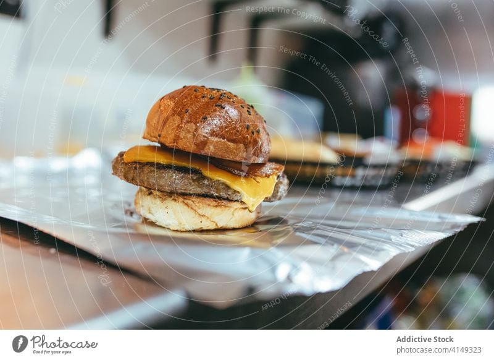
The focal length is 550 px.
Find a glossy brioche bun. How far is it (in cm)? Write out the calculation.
Pixel: (209, 125)
Edges: (150, 111), (268, 138)
Size in pixels = √((268 − 150)² + (138 − 111)²) = 121 px
Real size ≈ 8.9 cm
Distance from the camera = focal length × real size / size in pixels = 550 × 8.9 / 121 = 40.5 cm
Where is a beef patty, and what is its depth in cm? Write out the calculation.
Pixel: (183, 180)
Edges: (112, 167), (284, 195)
Size in pixels = √((284 − 112)² + (195 − 167)²) = 174 px
Real size ≈ 12.8 cm
Distance from the camera = focal length × real size / size in pixels = 550 × 12.8 / 174 = 40.5 cm
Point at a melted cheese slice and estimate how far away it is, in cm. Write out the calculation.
Pixel: (209, 170)
Edges: (128, 149), (272, 193)
Size in pixels = √((272 − 128)² + (193 − 149)²) = 151 px
Real size ≈ 11.1 cm
Distance from the camera = focal length × real size / size in pixels = 550 × 11.1 / 151 = 40.4 cm
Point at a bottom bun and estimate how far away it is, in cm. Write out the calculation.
Pixel: (192, 211)
Edges: (135, 205), (256, 218)
Size in pixels = √((256 − 135)² + (218 − 205)²) = 122 px
Real size ≈ 9.0 cm
Distance from the camera = focal length × real size / size in pixels = 550 × 9.0 / 122 = 40.6 cm
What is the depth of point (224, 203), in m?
0.407
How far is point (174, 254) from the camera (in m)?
0.377
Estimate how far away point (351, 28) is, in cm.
44.2
